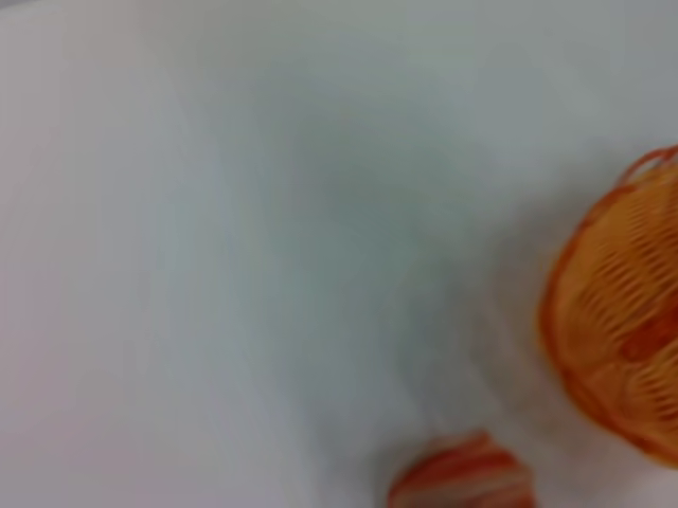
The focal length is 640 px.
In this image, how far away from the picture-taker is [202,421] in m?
0.303

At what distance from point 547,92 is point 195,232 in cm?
22.0

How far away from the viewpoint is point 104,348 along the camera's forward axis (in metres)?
0.307

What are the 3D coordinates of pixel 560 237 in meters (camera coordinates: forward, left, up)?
(0.344, -0.121, 0.010)

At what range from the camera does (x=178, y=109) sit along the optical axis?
0.342 meters

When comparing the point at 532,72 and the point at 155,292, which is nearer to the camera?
the point at 155,292

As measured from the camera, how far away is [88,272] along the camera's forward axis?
0.314m

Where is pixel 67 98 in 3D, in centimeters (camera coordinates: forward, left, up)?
(34.4, 14.0, 8.4)

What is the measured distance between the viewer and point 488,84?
0.374 m

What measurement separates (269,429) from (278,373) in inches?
1.04

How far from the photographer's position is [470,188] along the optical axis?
0.340 metres

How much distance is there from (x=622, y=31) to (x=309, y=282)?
0.274 meters

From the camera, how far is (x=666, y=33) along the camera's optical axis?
0.434m

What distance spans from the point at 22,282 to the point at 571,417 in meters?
0.279

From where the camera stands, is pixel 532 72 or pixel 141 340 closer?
pixel 141 340

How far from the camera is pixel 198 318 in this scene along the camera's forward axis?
31.5 cm

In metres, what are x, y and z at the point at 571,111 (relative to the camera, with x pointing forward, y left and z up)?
(0.381, -0.140, 0.085)

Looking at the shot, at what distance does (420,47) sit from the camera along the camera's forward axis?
37.3cm

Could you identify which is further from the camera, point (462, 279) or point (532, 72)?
point (532, 72)

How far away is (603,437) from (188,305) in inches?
8.62

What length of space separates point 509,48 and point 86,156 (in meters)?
0.250
